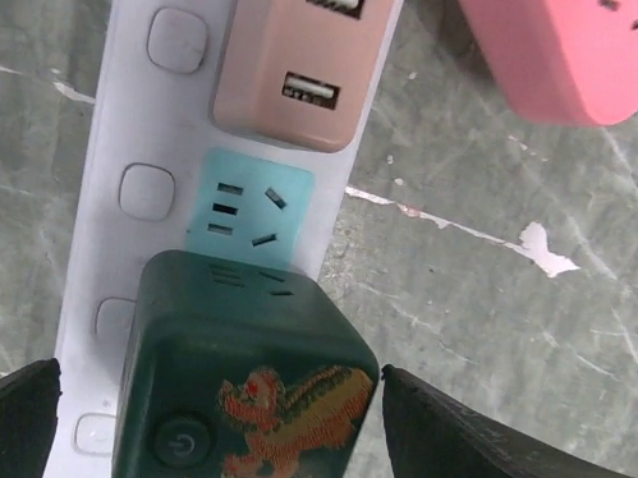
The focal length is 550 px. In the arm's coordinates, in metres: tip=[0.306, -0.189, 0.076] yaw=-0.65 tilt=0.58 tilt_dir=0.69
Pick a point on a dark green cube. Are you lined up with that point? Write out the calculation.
Dark green cube: pixel (249, 370)
Going straight down, the gripper lands at: (220, 374)
Offset right in the picture ≈ 0.003 m
Offset up in the picture ≈ 0.014 m
Picture right, in the arm's axes = (cos(yaw), sin(yaw)) = (cos(-0.65), sin(-0.65)) = (0.796, -0.605)
Picture up, in the arm's axes = (-sin(yaw), cos(yaw)) = (0.605, 0.796)
Move = offset right × picture right + offset up × picture up = 0.003 × (0.796, -0.605) + 0.014 × (0.605, 0.796) = (0.011, 0.009) m
Goal = tip + move = (0.306, -0.189) + (0.011, 0.009) = (0.317, -0.180) m
Length of the move = √(0.011² + 0.009²) = 0.014 m
Lined up (within 0.02 m)? 0.014 < 0.02, so yes
